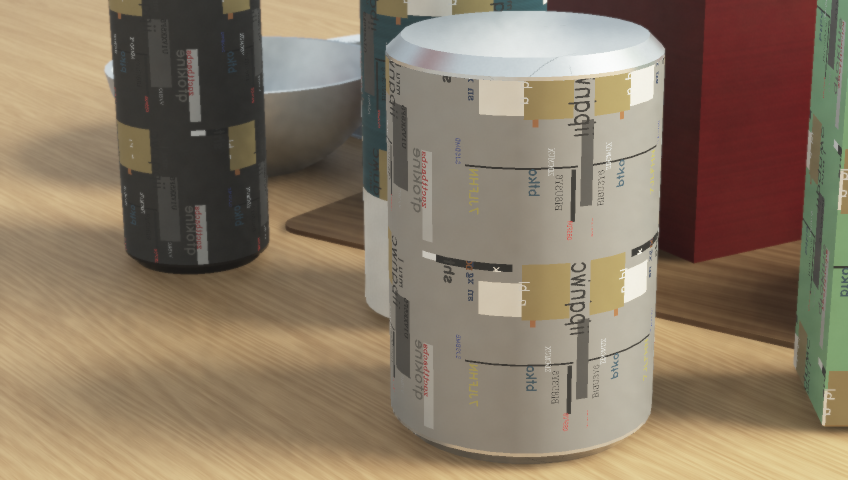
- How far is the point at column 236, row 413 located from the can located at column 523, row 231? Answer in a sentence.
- From the point at column 236, row 413 to the can located at column 523, row 231 it is 11.1 cm.
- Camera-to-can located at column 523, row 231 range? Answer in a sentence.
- From where the picture was taken, the can located at column 523, row 231 is about 41.3 cm away.
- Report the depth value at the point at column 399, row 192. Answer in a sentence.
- The camera is separated from the point at column 399, row 192 by 43.2 cm.
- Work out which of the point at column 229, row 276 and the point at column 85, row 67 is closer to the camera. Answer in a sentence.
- Of the point at column 85, row 67 and the point at column 229, row 276, the one nearer the lens is the point at column 229, row 276.
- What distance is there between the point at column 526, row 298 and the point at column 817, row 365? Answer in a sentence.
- The point at column 817, row 365 lies at a distance from the point at column 526, row 298 of about 9.5 cm.
